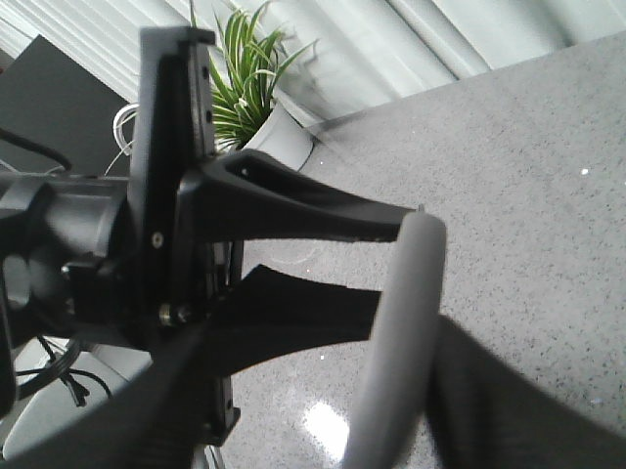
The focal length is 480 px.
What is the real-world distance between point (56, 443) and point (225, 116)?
1080mm

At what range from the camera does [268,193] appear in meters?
0.154

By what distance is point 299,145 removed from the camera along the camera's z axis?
107.1cm

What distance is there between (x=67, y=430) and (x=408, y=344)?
5.7cm

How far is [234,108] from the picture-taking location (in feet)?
3.578

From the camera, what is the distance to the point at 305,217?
0.152 m

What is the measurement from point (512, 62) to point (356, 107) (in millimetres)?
411

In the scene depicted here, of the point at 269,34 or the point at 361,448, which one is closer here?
the point at 361,448

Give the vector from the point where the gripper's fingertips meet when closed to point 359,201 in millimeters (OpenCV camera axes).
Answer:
(14, -40, 48)

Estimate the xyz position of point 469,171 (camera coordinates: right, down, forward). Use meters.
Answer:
(0.179, -0.062, 0.561)

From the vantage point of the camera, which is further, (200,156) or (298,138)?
(298,138)

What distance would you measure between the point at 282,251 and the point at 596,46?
0.543 m

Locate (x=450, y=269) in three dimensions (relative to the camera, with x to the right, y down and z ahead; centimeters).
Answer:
(13.5, 4.5, 48.3)

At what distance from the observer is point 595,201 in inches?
15.81

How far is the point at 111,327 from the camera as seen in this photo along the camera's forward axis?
0.160m

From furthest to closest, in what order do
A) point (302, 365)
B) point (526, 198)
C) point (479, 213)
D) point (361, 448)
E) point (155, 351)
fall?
point (302, 365) → point (479, 213) → point (526, 198) → point (155, 351) → point (361, 448)

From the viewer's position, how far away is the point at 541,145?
495mm

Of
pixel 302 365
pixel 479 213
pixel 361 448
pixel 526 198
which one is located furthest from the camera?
pixel 302 365

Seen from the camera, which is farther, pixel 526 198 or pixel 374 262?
pixel 374 262

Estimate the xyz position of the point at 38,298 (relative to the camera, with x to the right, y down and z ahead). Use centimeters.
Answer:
(-9.8, 2.6, 17.0)

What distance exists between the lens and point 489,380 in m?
0.083

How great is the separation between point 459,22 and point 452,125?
135mm

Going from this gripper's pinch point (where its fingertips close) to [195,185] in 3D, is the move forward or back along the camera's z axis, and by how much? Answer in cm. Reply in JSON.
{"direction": "forward", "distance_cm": 3.6}

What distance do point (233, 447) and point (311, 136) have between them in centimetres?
75.0

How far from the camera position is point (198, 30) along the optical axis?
0.163 m

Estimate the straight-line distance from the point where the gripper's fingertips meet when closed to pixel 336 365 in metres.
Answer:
0.429

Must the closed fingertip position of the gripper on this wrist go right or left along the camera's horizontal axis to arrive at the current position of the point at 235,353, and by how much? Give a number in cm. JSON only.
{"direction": "left", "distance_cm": 2.9}
